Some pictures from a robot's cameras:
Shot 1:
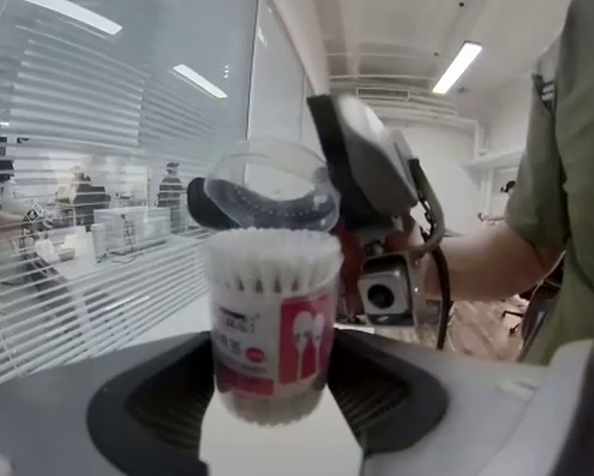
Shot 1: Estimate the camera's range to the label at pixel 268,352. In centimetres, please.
6.3 centimetres.
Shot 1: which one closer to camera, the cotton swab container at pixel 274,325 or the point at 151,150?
The cotton swab container at pixel 274,325.
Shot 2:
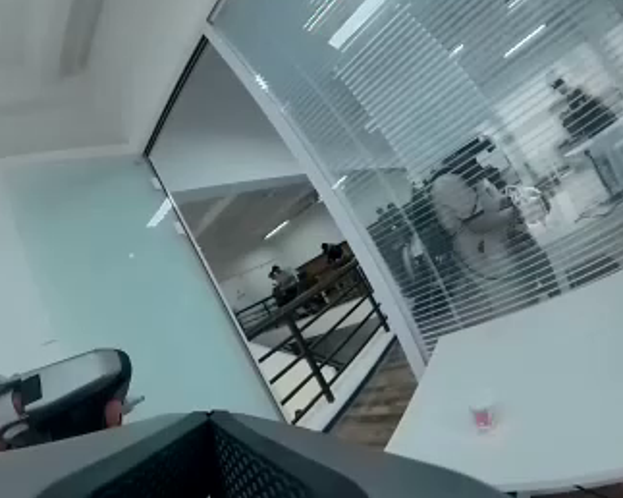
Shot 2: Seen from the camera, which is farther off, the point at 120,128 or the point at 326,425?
The point at 326,425.
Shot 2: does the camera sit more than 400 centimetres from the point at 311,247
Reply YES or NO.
YES.
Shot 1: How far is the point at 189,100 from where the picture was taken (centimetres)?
53.8 centimetres.
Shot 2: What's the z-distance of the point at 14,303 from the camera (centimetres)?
76.8 centimetres.
